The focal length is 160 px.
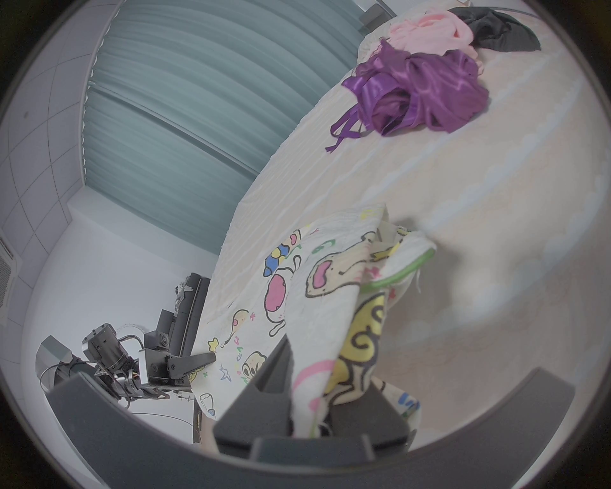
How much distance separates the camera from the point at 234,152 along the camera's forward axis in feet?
4.41

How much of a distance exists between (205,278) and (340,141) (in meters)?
2.53

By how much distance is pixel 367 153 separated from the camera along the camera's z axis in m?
0.23

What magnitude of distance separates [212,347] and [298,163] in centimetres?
50.6

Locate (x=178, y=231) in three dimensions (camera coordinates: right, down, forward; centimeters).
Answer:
(-184.4, -19.6, 204.1)

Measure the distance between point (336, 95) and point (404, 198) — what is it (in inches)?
29.08

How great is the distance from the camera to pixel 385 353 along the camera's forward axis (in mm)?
104

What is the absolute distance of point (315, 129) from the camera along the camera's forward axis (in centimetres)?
53.9

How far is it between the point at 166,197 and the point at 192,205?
1.197ft

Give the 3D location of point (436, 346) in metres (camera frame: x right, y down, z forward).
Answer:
(0.086, 0.066, 0.079)

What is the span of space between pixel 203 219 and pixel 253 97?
4.979ft

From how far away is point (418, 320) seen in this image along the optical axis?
0.318ft

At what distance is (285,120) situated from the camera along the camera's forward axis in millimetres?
1161

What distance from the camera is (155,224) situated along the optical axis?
75.18 inches

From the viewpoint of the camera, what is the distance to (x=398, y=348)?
0.10m

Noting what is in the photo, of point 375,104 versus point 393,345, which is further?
point 375,104

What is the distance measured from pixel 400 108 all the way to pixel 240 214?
102.9 cm

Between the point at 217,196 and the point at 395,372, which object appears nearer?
the point at 395,372

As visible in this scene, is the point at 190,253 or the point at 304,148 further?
the point at 190,253

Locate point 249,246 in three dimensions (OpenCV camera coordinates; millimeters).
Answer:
(-176, 6, 508)

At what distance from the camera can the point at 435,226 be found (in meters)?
0.11

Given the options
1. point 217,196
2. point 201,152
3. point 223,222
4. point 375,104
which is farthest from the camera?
point 223,222

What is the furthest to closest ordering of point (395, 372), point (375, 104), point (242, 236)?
point (242, 236) → point (375, 104) → point (395, 372)
